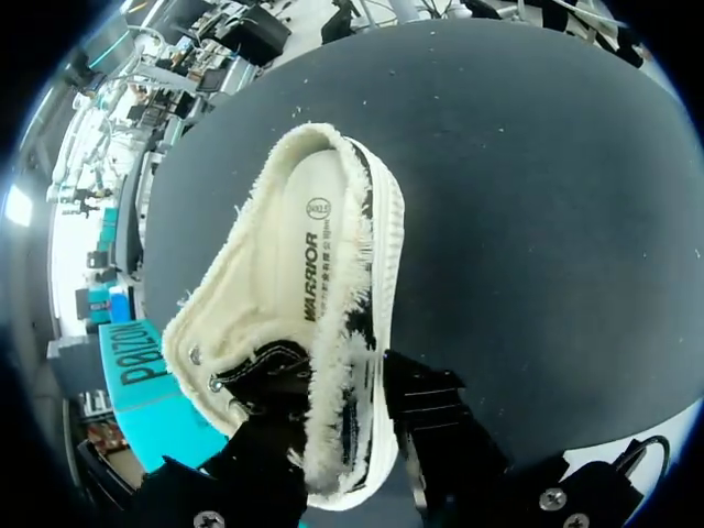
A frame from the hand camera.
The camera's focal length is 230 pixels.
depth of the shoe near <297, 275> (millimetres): 120
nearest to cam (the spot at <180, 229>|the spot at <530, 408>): spot at <530, 408>
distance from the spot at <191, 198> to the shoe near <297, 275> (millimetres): 261
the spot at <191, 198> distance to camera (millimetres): 253
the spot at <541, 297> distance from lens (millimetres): 96
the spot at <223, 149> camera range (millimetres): 219
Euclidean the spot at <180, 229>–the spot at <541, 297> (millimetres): 409
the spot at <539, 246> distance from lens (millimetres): 97
